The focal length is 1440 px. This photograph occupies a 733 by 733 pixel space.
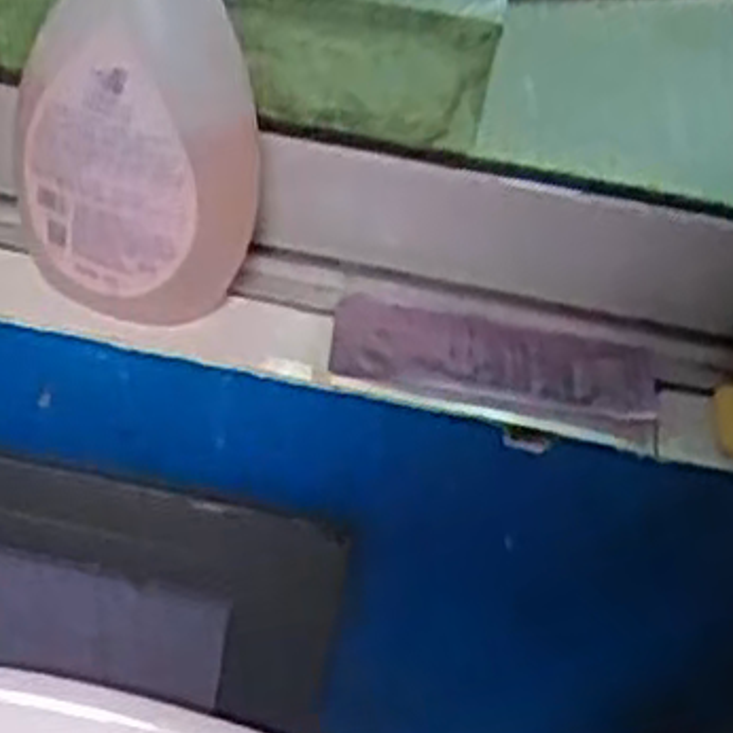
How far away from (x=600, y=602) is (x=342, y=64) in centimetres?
26.3

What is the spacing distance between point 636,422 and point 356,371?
11.8 centimetres

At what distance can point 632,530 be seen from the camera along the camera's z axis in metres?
0.63

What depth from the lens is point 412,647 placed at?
663mm

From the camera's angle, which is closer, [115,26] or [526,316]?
[115,26]

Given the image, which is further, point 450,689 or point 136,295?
point 450,689

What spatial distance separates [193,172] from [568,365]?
18.2 cm

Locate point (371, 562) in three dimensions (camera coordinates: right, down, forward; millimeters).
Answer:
(2, 87, 641)

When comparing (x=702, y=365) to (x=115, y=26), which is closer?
(x=115, y=26)

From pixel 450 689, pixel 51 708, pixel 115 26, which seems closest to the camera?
pixel 115 26

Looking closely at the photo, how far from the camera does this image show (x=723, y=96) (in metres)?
1.45

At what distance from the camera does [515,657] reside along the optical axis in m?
0.66

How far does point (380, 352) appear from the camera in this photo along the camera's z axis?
622 millimetres

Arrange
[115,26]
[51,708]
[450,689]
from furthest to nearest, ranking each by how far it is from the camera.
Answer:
1. [450,689]
2. [51,708]
3. [115,26]

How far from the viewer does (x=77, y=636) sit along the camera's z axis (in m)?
0.67

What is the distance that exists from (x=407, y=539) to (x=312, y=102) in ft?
0.65

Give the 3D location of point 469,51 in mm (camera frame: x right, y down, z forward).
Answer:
(43, -136, 658)

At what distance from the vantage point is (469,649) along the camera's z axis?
2.176ft

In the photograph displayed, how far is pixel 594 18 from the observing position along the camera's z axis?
140.9cm

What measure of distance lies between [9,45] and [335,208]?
0.17m

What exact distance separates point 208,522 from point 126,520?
0.04 meters

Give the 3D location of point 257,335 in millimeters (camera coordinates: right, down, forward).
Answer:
(-50, -14, 663)

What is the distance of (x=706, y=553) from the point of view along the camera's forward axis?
2.069 feet
